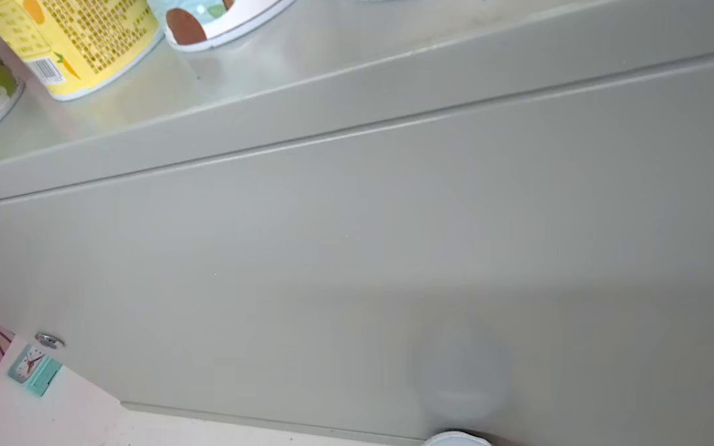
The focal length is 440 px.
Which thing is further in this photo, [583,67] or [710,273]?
[710,273]

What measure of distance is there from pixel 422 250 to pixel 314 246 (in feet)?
0.145

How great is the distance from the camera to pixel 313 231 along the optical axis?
0.187 metres

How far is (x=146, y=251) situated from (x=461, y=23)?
0.171 meters

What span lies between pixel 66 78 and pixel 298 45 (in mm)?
113

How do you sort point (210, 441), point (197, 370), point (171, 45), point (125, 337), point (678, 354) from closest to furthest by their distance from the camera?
point (171, 45) → point (678, 354) → point (125, 337) → point (197, 370) → point (210, 441)

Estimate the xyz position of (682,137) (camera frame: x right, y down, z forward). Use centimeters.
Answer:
(8.2, -2.1, 14.1)

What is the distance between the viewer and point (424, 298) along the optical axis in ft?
0.713

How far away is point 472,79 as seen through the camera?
0.130 meters

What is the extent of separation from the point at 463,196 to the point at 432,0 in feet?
0.196

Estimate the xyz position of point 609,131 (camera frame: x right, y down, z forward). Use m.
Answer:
(0.065, -0.023, 0.141)

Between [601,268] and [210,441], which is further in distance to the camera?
[210,441]

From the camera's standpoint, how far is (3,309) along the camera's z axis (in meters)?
0.302

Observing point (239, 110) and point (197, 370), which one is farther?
point (197, 370)

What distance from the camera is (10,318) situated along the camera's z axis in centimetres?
31.3

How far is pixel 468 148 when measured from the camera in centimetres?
14.8

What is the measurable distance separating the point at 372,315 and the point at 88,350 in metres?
0.276

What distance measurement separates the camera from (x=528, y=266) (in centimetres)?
19.1

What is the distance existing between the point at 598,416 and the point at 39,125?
338 millimetres

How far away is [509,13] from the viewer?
0.121 m

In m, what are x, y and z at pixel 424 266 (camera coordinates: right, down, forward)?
(0.025, 0.017, 0.198)

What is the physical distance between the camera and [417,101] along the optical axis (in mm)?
135

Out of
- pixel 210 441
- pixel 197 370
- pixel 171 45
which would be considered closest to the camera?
pixel 171 45
